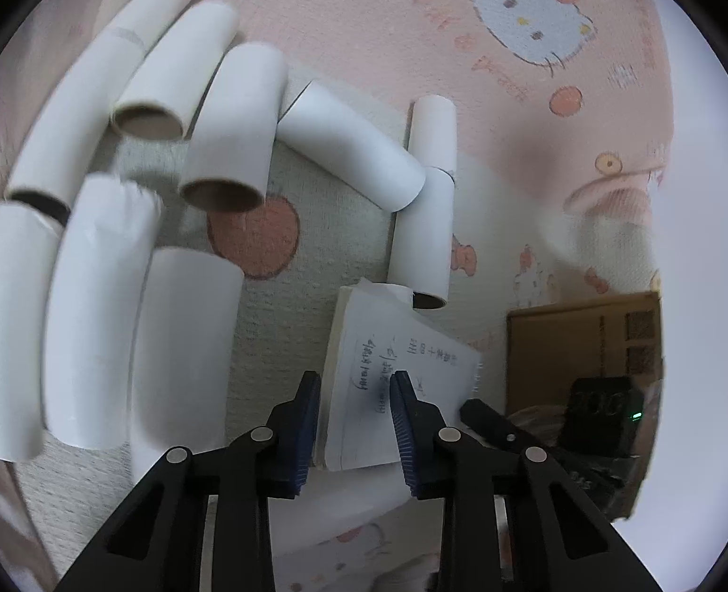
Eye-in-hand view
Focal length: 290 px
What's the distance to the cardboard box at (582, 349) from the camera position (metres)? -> 0.242
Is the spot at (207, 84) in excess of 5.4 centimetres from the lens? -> yes
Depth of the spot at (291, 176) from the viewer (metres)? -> 0.174
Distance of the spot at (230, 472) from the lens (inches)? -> 2.3
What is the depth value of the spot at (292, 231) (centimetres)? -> 17.2
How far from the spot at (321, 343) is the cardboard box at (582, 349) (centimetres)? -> 27.1
